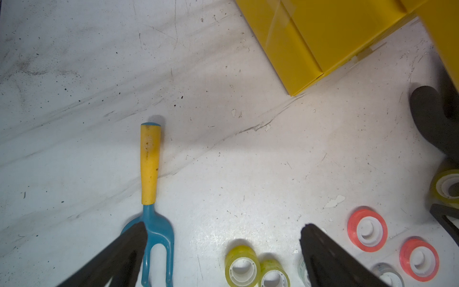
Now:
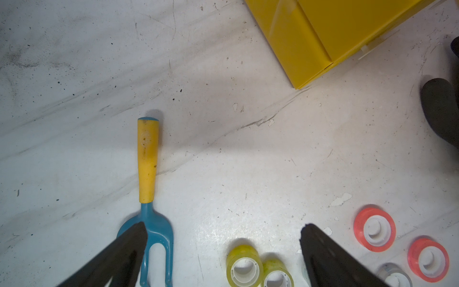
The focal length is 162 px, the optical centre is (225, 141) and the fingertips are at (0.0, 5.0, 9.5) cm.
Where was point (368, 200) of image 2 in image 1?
[361, 202]
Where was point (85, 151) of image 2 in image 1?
[89, 154]
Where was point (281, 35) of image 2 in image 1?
[276, 46]
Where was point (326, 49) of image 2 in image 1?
[317, 61]
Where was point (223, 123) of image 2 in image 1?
[222, 128]
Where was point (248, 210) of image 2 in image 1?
[246, 212]
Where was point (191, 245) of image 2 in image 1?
[191, 245]
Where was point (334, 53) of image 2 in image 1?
[324, 65]
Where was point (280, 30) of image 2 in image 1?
[275, 41]
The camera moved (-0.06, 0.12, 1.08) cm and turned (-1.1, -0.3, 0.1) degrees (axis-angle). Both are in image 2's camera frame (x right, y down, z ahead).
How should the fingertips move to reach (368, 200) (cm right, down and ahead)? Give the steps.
In image 1: (361, 202)
Lens distortion: small
With the camera's turn undone = (361, 202) rotated by (1.1, 0.3, -0.1) degrees = (362, 198)
Disparity in x = 362 - 368 = -6 px, too small to triangulate
Estimated depth ≈ 23.2 cm
Right of the camera ≈ 20.6 cm
Down from the camera ≈ 8.0 cm
Offset = (right, down, depth) - fingertips = (20.6, 8.0, 23.2) - (0.0, 5.0, 9.5) = (20.6, 3.0, 13.7) cm
Between the fingers? no
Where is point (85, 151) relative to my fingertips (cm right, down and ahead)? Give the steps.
In image 1: (89, 154)
Lens distortion: small
With the camera's turn undone = (89, 154) rotated by (1.1, 0.3, -0.1) degrees = (91, 151)
Disparity in x = 91 - 85 = 6 px, too small to triangulate
Estimated depth ≈ 22.0 cm
Right of the camera ≈ -19.2 cm
Down from the camera ≈ 1.2 cm
Offset = (right, down, depth) - fingertips = (-19.2, 1.2, 22.0) - (0.0, 5.0, 9.5) = (-19.2, -3.8, 12.5) cm
Between the fingers? no
